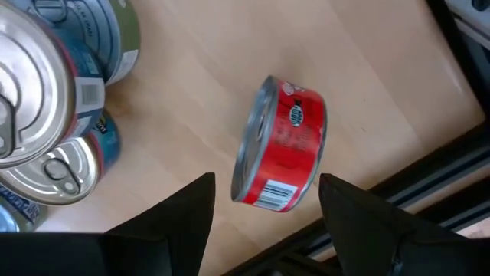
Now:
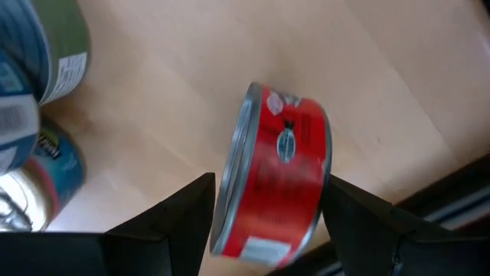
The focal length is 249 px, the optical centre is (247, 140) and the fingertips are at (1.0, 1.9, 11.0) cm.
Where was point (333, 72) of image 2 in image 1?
[329, 72]
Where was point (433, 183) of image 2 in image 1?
[405, 167]
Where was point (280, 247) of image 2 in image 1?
[290, 187]
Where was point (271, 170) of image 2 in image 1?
[286, 131]
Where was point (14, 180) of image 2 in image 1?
[79, 145]
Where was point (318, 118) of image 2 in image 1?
[318, 99]
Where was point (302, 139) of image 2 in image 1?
[307, 112]
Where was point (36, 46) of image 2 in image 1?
[109, 42]
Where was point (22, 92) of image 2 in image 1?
[98, 76]
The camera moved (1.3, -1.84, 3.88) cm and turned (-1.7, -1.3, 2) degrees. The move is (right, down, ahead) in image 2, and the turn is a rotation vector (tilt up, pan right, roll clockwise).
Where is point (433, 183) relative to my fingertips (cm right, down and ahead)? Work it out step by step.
Match in image 1: (405, 167)
Lens distortion: small
With the camera's turn undone = (405, 167) rotated by (1.7, 1.3, -2) degrees = (413, 154)
Shift in y = 154 - 183 = -29 px
Pixels from centre = 154 - 140 = 14 px
Depth = (focal length × move down - pixels from centre × move ahead) / shift = (249 × (-1.84) - 14 × 3.88) / (-29) = (-458.16 - 54.32) / (-29) = -512.48 / (-29) = 17.7 cm
Right of the camera ≈ 13.5 cm
Down from the camera ≈ 3.1 cm
From the fingertips = (right, down, depth) - fingertips = (13.5, 3.1, 17.7) - (1.0, 1.9, 11.0) = (12.5, 1.2, 6.7) cm
If I closed now, would that point be between the fingertips? no
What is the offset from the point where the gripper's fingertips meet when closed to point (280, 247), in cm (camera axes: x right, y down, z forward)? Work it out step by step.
Match in image 1: (290, 187)
Lens distortion: small
With the camera's turn undone = (290, 187) rotated by (1.7, 1.3, -2) degrees = (297, 178)
Shift in y = 178 - 247 = -69 px
Pixels from centre = 178 - 140 = 38 px
Depth = (focal length × move down - pixels from centre × move ahead) / shift = (249 × (-1.84) - 38 × 3.88) / (-69) = (-458.16 - 147.44) / (-69) = -605.6 / (-69) = 8.8 cm
Right of the camera = (x - centre x) × depth / focal length = (280 - 247) × 8.8 / 249 = 1.2 cm
Down from the camera = (y - centre y) × depth / focal length = (247 - 140) × 8.8 / 249 = 3.8 cm
From the fingertips = (right, down, depth) - fingertips = (1.2, 3.8, 8.8) - (1.0, 1.9, 11.0) = (0.2, 1.9, -2.2) cm
If I closed now, would that point be between the fingertips? maybe
